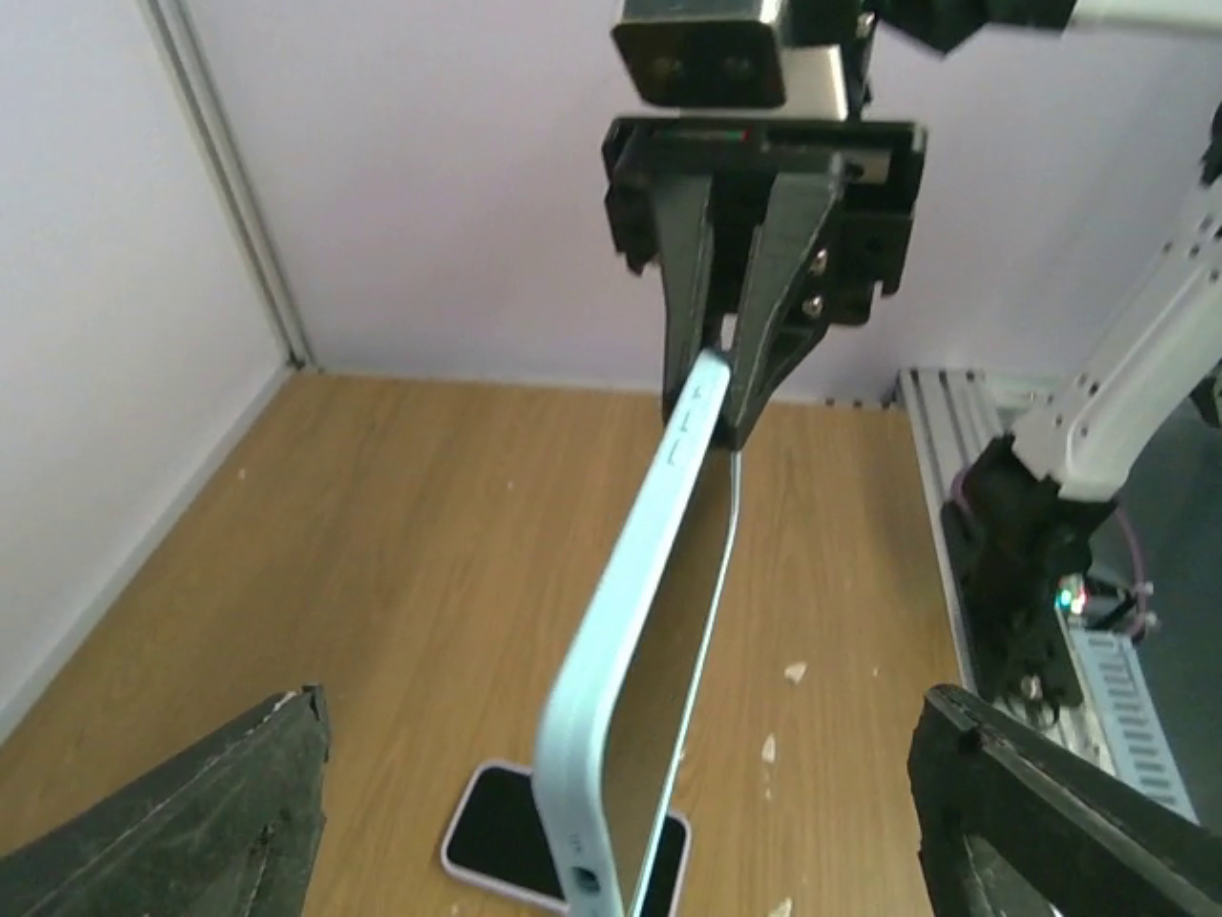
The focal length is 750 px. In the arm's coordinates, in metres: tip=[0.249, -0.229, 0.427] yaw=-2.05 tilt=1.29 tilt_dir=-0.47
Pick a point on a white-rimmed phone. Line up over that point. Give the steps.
White-rimmed phone: at (621, 702)
Going straight down, the gripper lands at: (633, 903)
Offset right in the picture ≈ 0.000 m
Offset up in the picture ≈ 0.022 m
Picture right, in the arm's axes = (cos(yaw), sin(yaw)) = (cos(-2.05), sin(-2.05)) = (-0.461, -0.887)
Picture up, in the arm's axes = (-sin(yaw), cos(yaw)) = (0.887, -0.461)
Move = offset right × picture right + offset up × picture up = 0.000 × (-0.461, -0.887) + 0.022 × (0.887, -0.461) = (0.020, -0.010) m
New position = tip + move = (0.249, -0.229) + (0.020, -0.010) = (0.269, -0.239) m
Distance to move = √(0.020² + (-0.010)²) = 0.022 m
Lined up before moving (within 0.02 m)? 0.022 ≥ 0.02, so no
